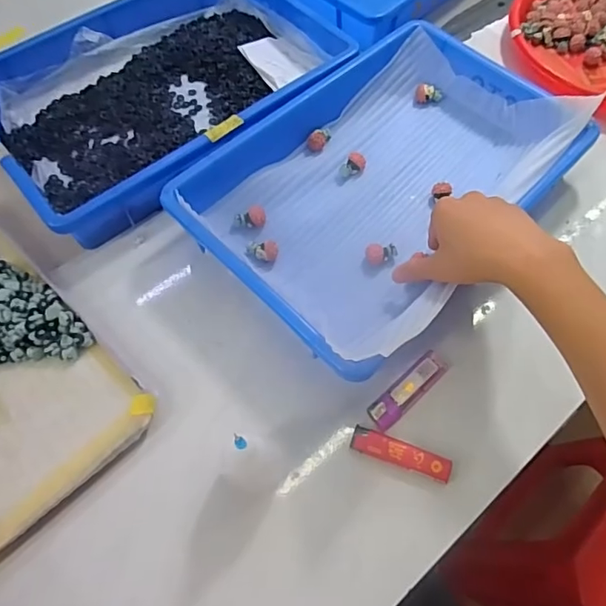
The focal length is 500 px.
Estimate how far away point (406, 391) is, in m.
0.41
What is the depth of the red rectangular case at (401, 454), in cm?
39.3
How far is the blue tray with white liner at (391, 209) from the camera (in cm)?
49.5
